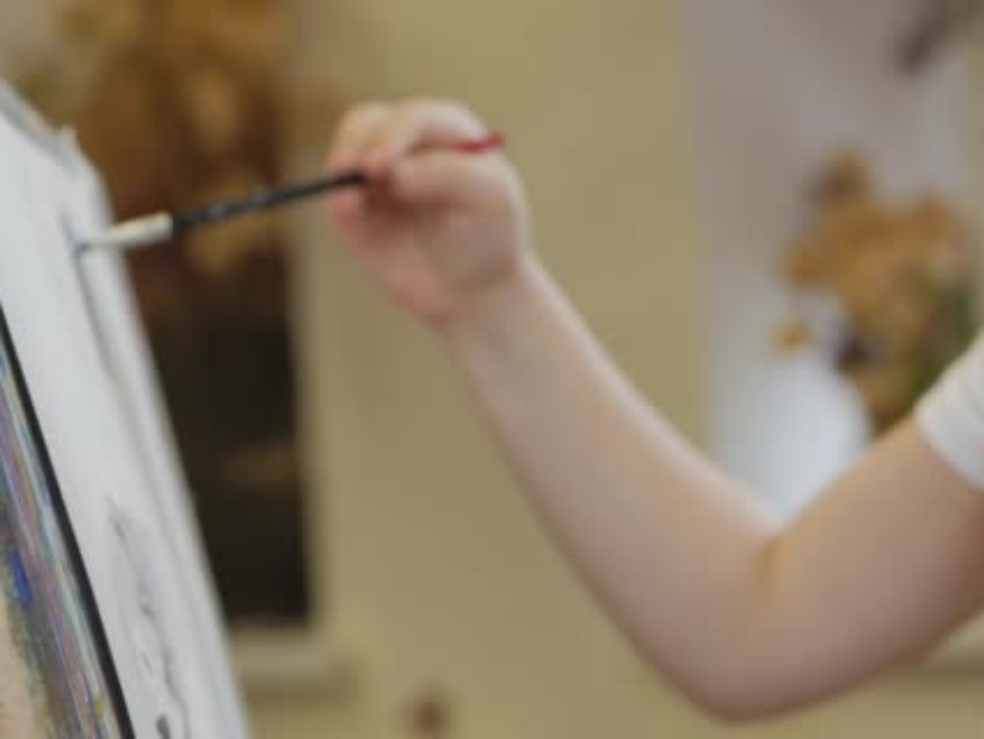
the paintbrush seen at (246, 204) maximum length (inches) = 6.7
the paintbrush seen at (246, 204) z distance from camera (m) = 1.086
